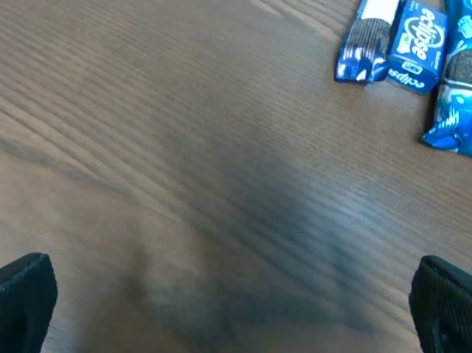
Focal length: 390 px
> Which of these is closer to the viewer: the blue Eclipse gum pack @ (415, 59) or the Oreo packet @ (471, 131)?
the Oreo packet
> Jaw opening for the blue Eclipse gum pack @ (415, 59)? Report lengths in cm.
3.6 cm
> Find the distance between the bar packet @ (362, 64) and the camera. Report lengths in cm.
25.8 cm
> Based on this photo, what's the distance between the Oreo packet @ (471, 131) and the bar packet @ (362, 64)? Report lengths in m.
0.077 m
